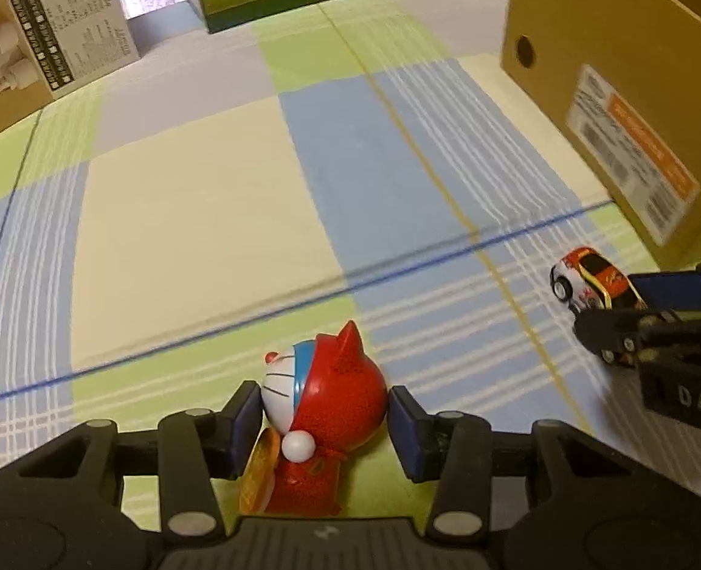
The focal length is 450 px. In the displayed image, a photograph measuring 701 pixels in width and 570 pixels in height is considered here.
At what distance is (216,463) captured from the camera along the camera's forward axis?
102 millimetres

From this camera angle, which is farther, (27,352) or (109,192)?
(109,192)

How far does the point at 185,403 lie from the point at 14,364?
0.110 meters

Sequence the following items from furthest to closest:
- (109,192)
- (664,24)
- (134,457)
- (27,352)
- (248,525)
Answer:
(109,192), (27,352), (664,24), (134,457), (248,525)

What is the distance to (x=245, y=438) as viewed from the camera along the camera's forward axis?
0.385 feet

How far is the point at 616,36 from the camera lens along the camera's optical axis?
18.4cm

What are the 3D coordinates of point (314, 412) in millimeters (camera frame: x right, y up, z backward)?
(-11, -38, -132)

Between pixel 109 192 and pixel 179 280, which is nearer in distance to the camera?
pixel 179 280

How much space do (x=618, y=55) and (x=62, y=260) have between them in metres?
0.334

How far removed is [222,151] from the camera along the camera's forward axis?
0.271 m

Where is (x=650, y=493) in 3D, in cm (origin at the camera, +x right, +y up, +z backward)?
(5.3, -3.6, -6.0)

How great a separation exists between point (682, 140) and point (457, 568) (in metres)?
0.214

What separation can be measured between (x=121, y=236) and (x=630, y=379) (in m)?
0.277

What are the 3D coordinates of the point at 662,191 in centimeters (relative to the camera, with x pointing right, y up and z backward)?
(16.3, 4.8, -19.2)

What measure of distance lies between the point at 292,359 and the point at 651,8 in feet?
0.737

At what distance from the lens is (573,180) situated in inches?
9.66

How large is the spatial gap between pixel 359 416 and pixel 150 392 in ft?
0.347

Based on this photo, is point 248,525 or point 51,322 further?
point 51,322

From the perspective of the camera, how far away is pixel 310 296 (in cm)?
21.1

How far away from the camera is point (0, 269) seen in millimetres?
229

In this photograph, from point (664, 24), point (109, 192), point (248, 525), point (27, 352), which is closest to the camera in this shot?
point (248, 525)

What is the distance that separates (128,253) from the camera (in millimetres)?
230

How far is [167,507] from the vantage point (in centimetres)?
6.3
